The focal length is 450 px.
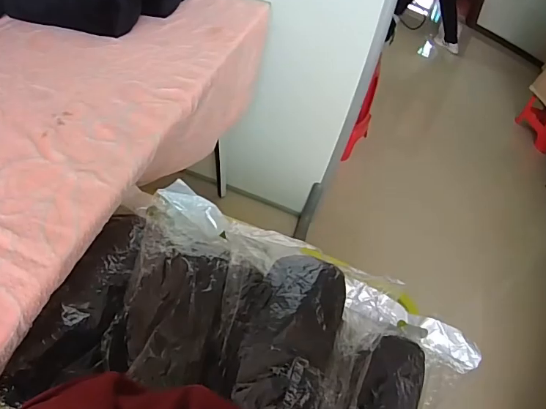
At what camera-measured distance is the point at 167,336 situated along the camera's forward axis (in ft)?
1.612

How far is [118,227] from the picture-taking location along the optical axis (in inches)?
23.95

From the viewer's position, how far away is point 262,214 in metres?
1.498

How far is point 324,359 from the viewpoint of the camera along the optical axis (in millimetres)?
536

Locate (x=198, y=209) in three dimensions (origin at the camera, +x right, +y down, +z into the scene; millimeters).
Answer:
(-116, 7, 697)

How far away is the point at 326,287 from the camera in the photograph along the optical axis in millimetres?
595

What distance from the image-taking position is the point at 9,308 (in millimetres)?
368

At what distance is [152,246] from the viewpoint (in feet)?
1.985

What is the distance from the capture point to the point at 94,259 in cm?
55.3

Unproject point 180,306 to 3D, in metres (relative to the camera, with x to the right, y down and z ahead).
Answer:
(-0.109, 0.123, 0.522)

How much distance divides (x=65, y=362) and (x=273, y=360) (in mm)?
243

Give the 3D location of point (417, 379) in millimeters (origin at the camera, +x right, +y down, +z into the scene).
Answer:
(235, 248, 623)

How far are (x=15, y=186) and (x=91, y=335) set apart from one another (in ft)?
0.679

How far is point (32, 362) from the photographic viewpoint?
40.8 centimetres
